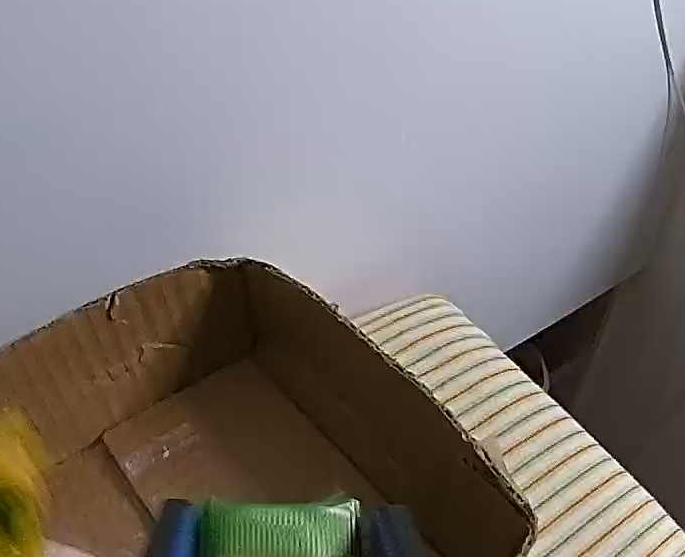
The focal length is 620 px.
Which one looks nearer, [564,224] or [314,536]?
[314,536]

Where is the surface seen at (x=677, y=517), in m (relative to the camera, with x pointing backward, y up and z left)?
(-0.573, -0.246, -0.378)

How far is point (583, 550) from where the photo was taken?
0.694 ft

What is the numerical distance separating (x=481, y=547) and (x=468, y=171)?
0.211 meters

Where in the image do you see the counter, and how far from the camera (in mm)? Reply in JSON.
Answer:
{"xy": [575, 454], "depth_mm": 246}

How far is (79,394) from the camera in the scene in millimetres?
234

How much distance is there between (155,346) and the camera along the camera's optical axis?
25.1 cm

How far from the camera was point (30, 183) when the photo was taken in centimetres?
19.6

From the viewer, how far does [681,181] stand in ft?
1.603

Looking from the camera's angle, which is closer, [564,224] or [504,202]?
[504,202]

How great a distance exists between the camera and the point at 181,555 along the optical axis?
96 mm

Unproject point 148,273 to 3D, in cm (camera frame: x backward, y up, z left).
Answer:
(-24.7, 0.3, 8.0)

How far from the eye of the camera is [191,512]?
110mm

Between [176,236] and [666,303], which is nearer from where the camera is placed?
[176,236]

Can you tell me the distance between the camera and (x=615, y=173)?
42.8cm

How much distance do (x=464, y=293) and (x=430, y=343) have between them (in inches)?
4.20

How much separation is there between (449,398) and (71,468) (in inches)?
6.66

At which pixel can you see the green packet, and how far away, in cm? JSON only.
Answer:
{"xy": [280, 554], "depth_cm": 10.8}

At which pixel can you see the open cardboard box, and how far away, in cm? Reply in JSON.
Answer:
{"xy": [408, 391], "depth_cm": 19.9}

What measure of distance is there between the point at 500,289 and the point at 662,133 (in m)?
0.194
